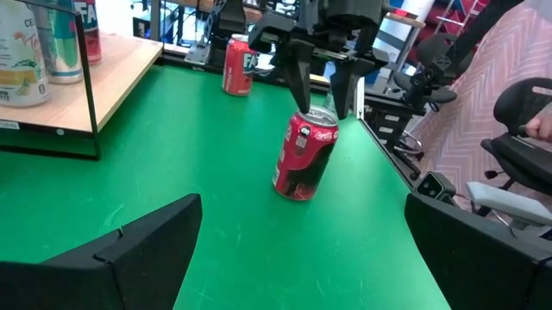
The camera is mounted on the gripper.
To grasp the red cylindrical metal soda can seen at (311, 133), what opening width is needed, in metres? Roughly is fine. 0.06 m
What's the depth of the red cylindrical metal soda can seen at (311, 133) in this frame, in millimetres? It's 337 mm away.
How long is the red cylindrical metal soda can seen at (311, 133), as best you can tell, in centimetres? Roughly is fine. It's about 13 cm long.
